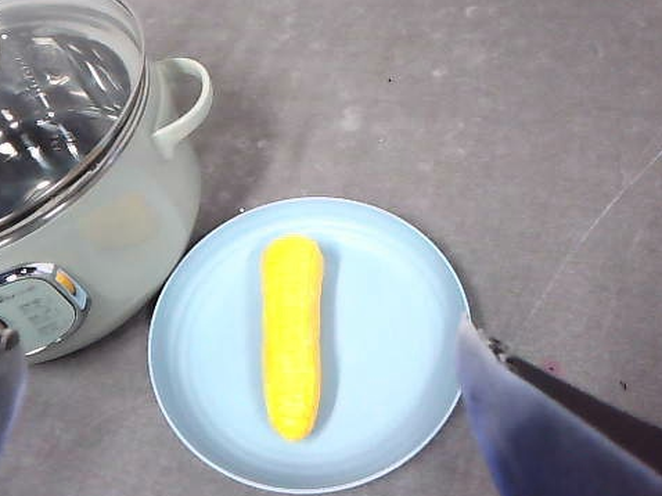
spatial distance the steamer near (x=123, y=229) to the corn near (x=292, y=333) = 12.0 centimetres.
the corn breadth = 3.5 centimetres.
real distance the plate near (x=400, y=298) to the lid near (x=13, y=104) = 33.0 centimetres.
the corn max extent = 13.1 centimetres.
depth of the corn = 37.1 centimetres.
